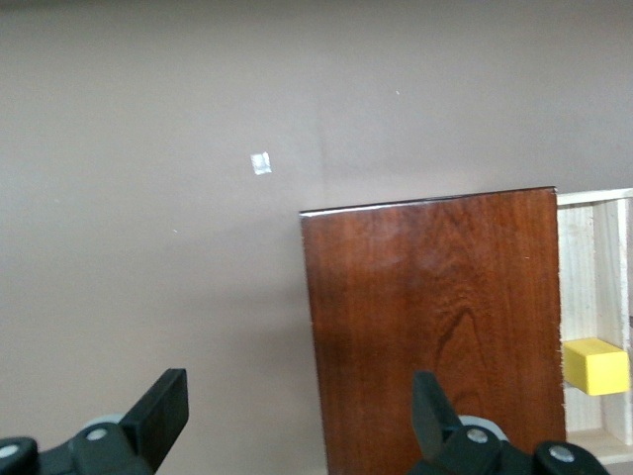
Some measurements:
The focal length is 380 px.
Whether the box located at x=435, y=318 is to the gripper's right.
Yep.
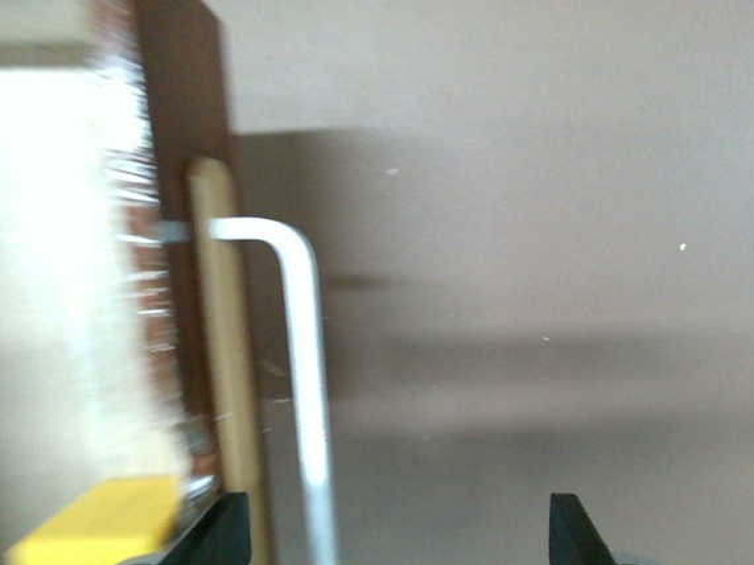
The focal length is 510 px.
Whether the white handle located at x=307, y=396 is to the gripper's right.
Nope.
